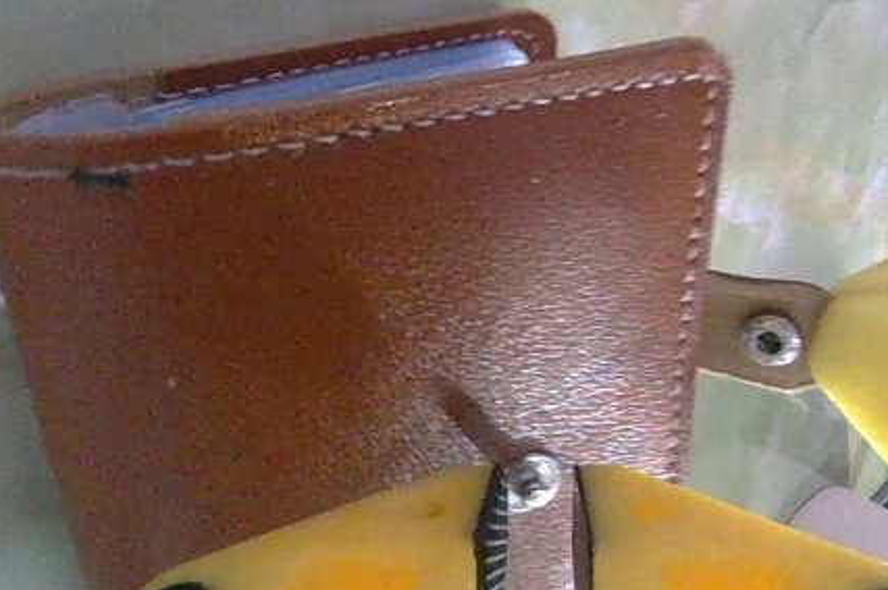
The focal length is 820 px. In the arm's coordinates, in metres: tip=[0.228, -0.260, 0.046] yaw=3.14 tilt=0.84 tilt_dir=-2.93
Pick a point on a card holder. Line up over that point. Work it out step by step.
Card holder: at (285, 308)
Going straight down, the gripper lands at: (498, 430)
Error right in the picture: about -0.021 m
Error up in the picture: about 0.021 m
Picture right, in the arm's axes = (cos(yaw), sin(yaw)) = (cos(3.14), sin(3.14)) = (-1.000, 0.002)
Picture up, in the arm's axes = (-sin(yaw), cos(yaw)) = (-0.002, -1.000)
Move = error right * picture right + error up * picture up = -0.021 * (-1.000, 0.002) + 0.021 * (-0.002, -1.000) = (0.021, -0.021) m
Goal = tip + move = (0.228, -0.260) + (0.021, -0.021) = (0.249, -0.281) m
Distance to move = sqrt(0.021^2 + (-0.021)^2) = 0.030 m
Lined up before the move (within 0.02 m)? 0.030 >= 0.02, so no
